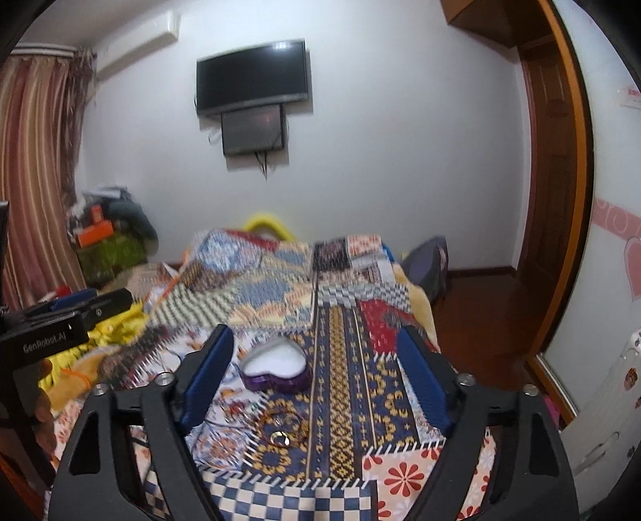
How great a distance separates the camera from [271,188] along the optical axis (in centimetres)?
153.4

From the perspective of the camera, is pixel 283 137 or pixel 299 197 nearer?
pixel 283 137

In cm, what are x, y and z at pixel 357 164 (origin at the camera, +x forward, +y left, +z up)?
(145.3, -28.6, 63.5)

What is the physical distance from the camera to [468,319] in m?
1.332

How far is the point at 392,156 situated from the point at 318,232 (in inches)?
27.57

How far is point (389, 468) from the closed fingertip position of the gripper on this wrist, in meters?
0.196

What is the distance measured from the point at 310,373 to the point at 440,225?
5.298 feet

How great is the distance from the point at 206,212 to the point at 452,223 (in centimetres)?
175.4

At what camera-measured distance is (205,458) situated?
194 millimetres

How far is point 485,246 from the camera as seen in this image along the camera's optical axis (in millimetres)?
1638

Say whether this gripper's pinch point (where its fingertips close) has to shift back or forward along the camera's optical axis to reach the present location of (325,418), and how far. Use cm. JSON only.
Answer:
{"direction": "forward", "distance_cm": 12.5}

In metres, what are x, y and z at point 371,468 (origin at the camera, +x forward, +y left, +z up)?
(0.184, -0.061, -0.208)

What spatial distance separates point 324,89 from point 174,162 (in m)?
1.127

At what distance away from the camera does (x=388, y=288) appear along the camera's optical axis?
61.6 centimetres

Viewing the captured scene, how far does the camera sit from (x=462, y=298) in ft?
5.074

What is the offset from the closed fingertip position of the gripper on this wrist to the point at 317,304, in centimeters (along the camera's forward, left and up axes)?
(37.5, -0.9, -4.5)

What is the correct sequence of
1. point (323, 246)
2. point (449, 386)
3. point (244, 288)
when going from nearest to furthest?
point (449, 386)
point (244, 288)
point (323, 246)

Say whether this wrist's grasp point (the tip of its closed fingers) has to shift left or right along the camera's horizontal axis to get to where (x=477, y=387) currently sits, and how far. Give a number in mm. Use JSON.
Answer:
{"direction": "right", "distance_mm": 57}

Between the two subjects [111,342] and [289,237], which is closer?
[111,342]

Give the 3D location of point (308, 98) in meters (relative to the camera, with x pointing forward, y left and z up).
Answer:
(1.250, 0.026, 1.003)

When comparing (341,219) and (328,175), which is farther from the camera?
(341,219)

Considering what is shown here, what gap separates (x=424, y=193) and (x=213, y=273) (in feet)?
4.636

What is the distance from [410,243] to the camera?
1650 millimetres

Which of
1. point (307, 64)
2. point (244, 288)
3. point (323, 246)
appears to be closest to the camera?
point (244, 288)

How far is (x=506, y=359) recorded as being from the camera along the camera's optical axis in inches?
38.17

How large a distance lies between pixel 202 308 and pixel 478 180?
1859mm

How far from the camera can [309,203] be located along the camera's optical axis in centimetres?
156.8
